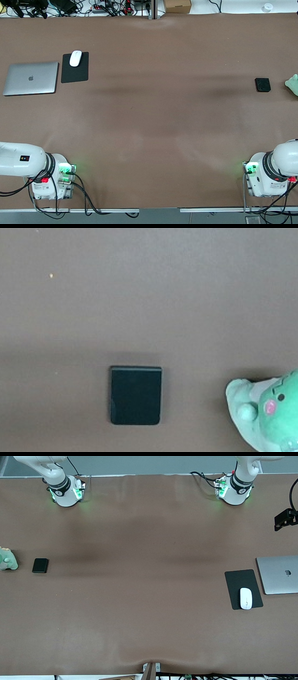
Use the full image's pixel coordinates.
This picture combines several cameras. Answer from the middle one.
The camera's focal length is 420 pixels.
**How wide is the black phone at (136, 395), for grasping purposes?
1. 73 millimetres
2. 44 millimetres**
1

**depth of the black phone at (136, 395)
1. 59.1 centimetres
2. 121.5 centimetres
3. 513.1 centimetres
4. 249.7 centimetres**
1

